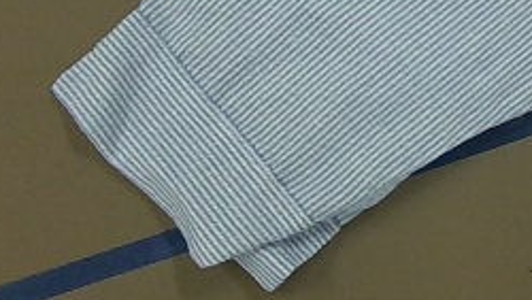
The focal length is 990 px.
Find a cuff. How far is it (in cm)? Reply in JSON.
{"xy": [128, 92], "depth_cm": 37.5}
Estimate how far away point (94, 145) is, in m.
0.370
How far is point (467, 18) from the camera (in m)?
0.395
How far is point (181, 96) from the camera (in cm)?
37.7
